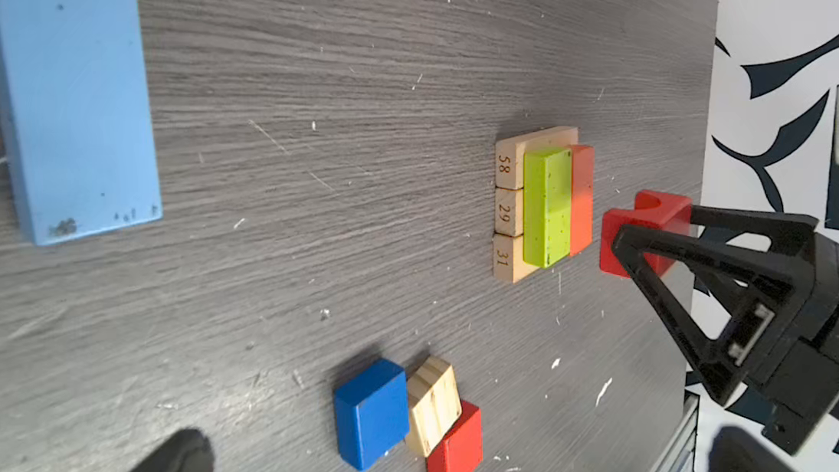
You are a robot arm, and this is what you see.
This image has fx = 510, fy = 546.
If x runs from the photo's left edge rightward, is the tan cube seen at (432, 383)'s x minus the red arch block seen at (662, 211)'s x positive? No.
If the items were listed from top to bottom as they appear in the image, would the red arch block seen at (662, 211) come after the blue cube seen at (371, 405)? No.
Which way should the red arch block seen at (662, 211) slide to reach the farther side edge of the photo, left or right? Left.
